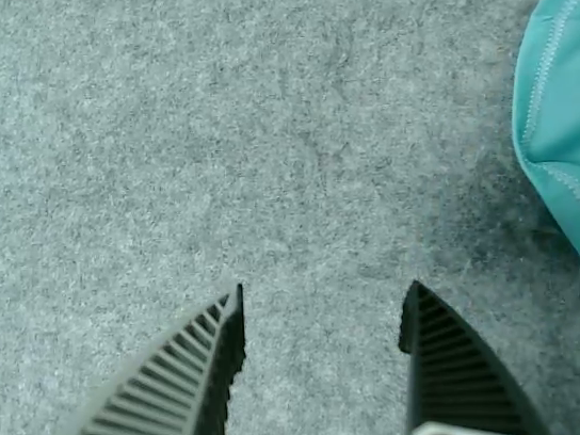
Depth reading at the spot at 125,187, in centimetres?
27.3 cm

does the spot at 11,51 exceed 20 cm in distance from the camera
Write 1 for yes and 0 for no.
1

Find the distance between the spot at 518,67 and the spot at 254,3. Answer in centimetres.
14.2 cm

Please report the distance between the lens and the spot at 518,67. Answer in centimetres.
21.8 cm

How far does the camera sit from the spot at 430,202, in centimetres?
22.5 cm

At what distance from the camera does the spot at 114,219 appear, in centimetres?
27.1 cm

